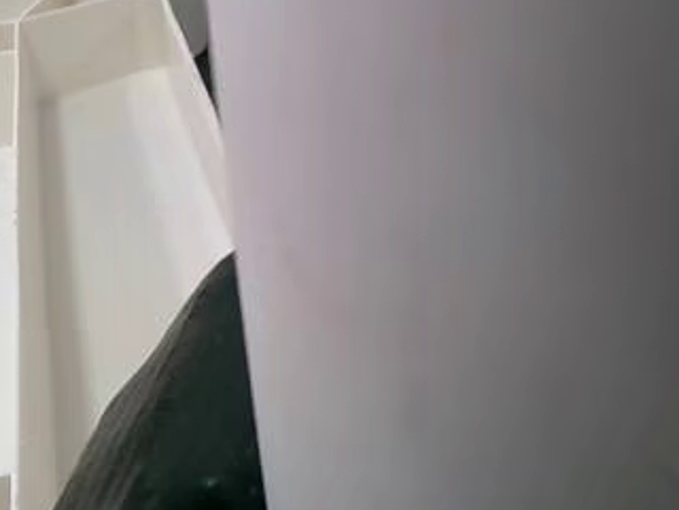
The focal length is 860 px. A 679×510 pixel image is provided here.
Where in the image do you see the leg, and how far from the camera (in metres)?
(597,137), 0.044 metres

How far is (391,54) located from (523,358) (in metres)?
0.020

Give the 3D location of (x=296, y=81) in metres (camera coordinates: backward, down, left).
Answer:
(-0.050, -0.010, 0.002)

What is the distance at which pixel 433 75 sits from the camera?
0.147 feet

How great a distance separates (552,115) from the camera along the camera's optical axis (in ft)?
0.144

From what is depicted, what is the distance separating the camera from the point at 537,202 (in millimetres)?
47

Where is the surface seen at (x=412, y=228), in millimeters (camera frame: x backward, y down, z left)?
(-50, -2, -4)

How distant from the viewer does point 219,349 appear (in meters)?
0.068

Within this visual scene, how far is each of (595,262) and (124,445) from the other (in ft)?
0.117

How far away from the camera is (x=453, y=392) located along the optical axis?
54 mm

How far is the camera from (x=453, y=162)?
4.7cm

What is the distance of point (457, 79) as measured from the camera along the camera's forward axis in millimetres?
45

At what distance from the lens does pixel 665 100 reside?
42mm
